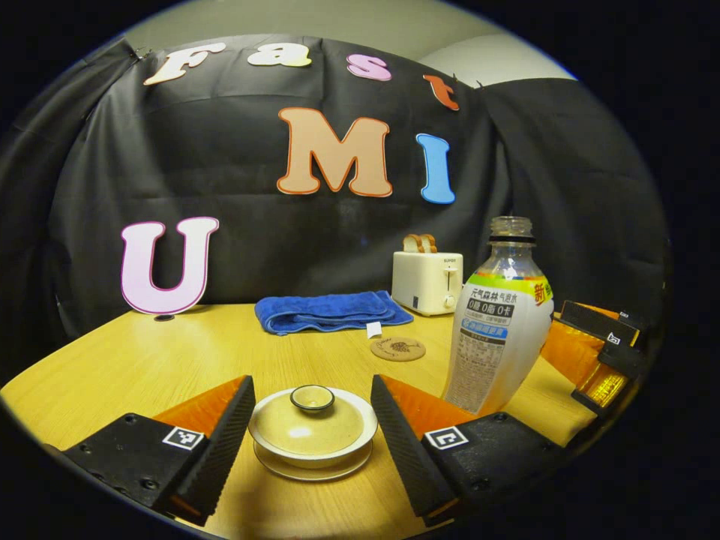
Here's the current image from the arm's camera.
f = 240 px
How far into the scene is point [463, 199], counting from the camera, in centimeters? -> 83.0 centimeters
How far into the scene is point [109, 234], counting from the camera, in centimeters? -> 38.0 centimeters
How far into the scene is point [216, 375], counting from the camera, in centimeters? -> 23.6 centimeters
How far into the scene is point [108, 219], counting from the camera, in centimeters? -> 37.0 centimeters
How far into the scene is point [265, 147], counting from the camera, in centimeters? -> 53.9 centimeters
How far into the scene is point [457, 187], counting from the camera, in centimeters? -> 81.4 centimeters
